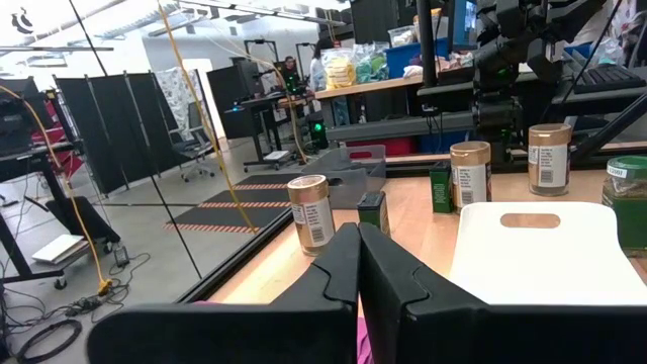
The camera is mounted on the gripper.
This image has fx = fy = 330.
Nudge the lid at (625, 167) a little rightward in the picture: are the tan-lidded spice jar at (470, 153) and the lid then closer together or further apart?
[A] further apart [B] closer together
[A]
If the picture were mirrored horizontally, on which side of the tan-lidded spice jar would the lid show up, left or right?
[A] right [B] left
[B]
